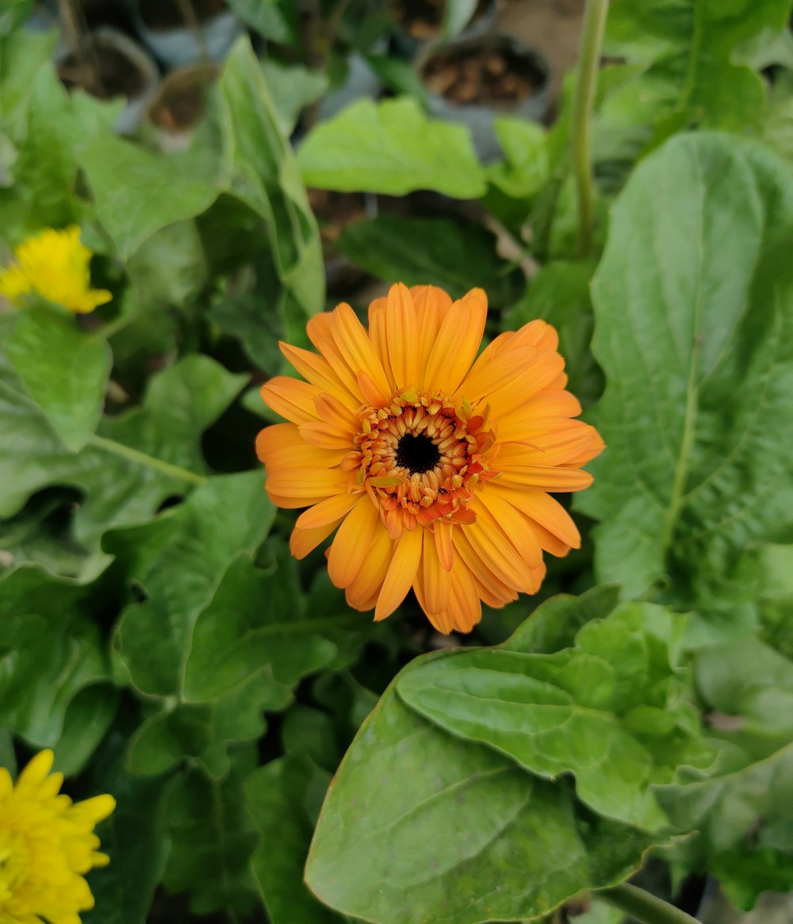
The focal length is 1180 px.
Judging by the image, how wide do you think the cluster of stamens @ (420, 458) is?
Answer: 3.6 centimeters.
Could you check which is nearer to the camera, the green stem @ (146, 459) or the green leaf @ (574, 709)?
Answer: The green leaf.
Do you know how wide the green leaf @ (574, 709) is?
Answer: 4.9 centimeters.
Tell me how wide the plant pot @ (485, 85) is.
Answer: 7.3 centimeters.
